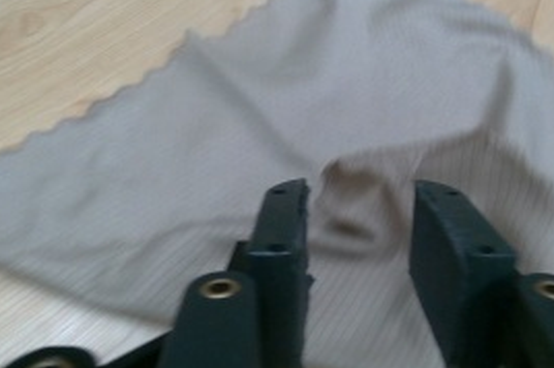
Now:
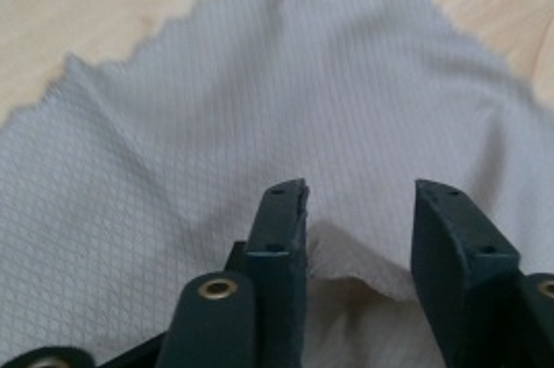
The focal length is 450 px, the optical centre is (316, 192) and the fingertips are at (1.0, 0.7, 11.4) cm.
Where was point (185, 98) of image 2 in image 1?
[267, 56]
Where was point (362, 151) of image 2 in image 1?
[402, 87]
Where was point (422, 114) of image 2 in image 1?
[446, 60]
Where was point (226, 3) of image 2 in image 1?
out of view
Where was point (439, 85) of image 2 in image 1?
[457, 39]
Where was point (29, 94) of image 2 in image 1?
[158, 60]
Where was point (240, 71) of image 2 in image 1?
[305, 38]
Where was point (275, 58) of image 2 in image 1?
[331, 28]
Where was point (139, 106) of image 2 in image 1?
[236, 63]
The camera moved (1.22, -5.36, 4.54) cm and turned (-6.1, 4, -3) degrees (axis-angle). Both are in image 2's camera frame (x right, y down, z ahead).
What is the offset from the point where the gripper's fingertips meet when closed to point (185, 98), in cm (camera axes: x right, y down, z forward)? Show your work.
Match in image 1: (267, 56)
Lens distortion: small
Corrected for the turn = (267, 56) rotated by (6.1, -4, 3) degrees = (241, -3)
Parallax in y = -3 − 98 = -101 px
Pixels from centre = -3 − 192 = -195 px
Depth = (focal length × move down − pixels from centre × move ahead) / parallax = (450 × (-5.36) − (-195) × 4.54) / (-101) = (-2412 − (-885.3)) / (-101) = -1526.7 / (-101) = 15.1 cm
Right of the camera = (x − centre x) × depth / focal length = (185 − 316) × 15.1 / 450 = -4.4 cm
Down from the camera = (y − centre y) × depth / focal length = (98 − 192) × 15.1 / 450 = -3.2 cm
From the fingertips = (right, down, depth) − fingertips = (-4.4, -3.2, 15.1) − (1.0, 0.7, 11.4) = (-5.4, -3.9, 3.7) cm
Between the fingers? no
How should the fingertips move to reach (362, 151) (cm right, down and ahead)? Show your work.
Match in image 1: (402, 87)
Lens distortion: small
Corrected for the turn = (402, 87) rotated by (6.1, -4, 3) degrees = (379, 41)
Parallax in y = 41 − 151 = -110 px
Pixels from centre = 41 − 192 = -151 px
Depth = (focal length × move down − pixels from centre × move ahead) / parallax = (450 × (-5.36) − (-151) × 4.54) / (-110) = (-2412 − (-685.54)) / (-110) = -1726.46 / (-110) = 15.7 cm
Right of the camera = (x − centre x) × depth / focal length = (362 − 316) × 15.7 / 450 = 1.6 cm
Down from the camera = (y − centre y) × depth / focal length = (151 − 192) × 15.7 / 450 = -1.4 cm
From the fingertips = (right, down, depth) − fingertips = (1.6, -1.4, 15.7) − (1.0, 0.7, 11.4) = (0.6, -2.1, 4.3) cm
Between the fingers? no
